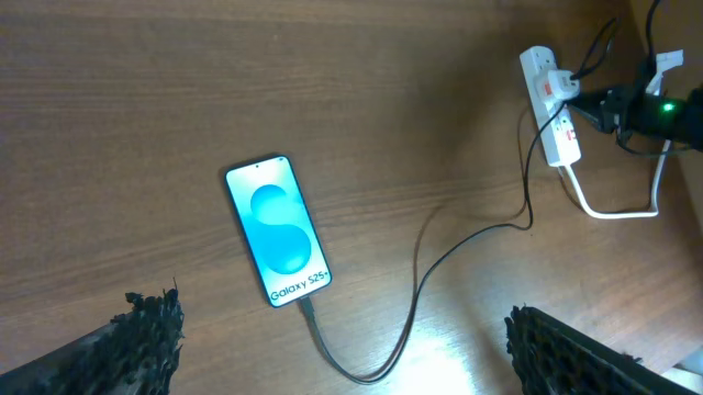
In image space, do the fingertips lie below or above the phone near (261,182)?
below

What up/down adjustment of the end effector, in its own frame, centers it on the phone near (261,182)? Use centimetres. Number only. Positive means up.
-8.7

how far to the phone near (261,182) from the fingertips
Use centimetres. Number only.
32.3

